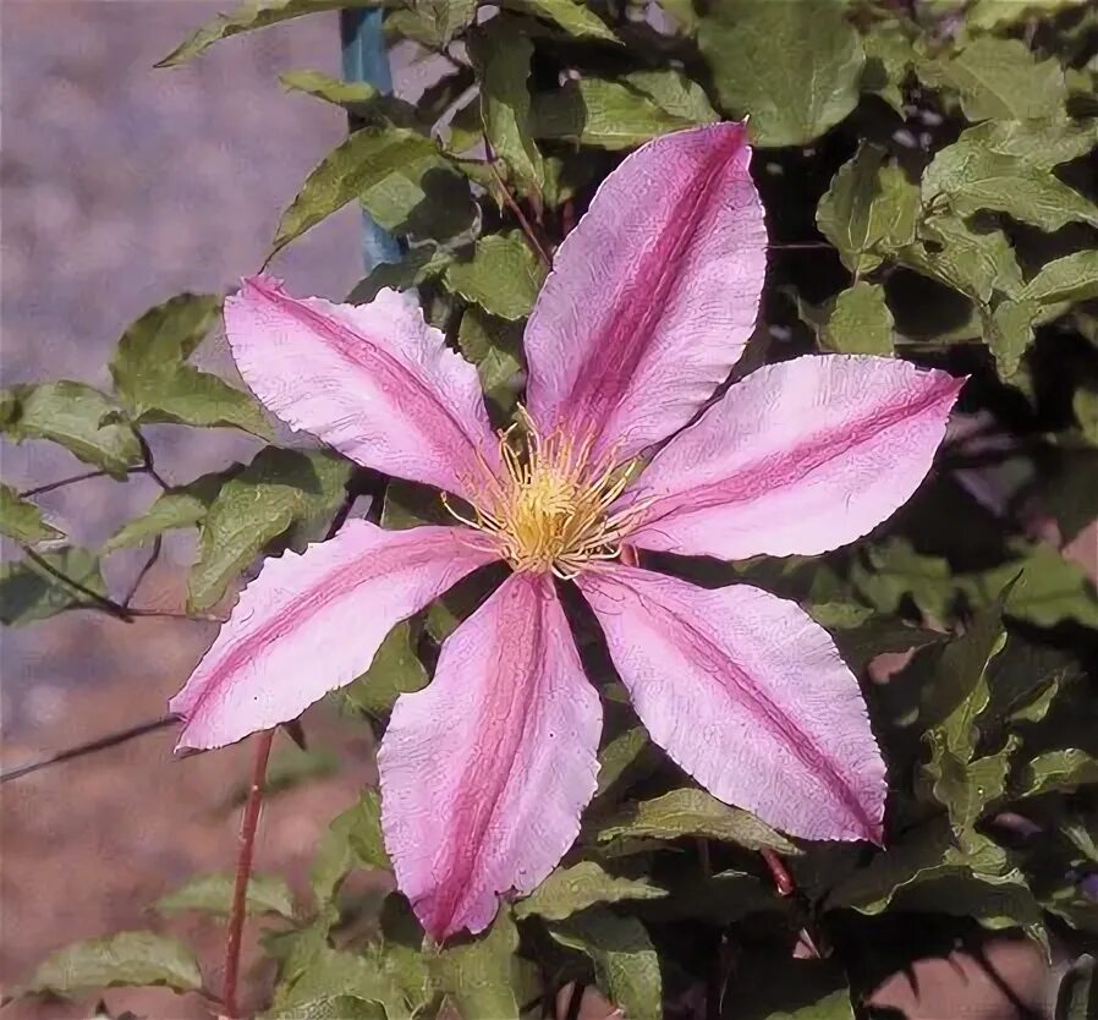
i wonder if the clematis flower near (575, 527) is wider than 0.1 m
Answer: Yes.
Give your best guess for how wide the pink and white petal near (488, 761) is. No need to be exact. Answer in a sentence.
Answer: The real width of the pink and white petal near (488, 761) is roughly 0.04 m.
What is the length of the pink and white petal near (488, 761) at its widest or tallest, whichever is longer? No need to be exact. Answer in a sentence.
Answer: From one end to the other, the pink and white petal near (488, 761) is roughly 0.07 m.
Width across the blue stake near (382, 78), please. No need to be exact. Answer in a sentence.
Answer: The real width of the blue stake near (382, 78) is roughly 0.01 m.
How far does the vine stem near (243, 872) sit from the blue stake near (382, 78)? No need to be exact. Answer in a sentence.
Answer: distance from the blue stake near (382, 78) to the vine stem near (243, 872) is roughly 0.18 m
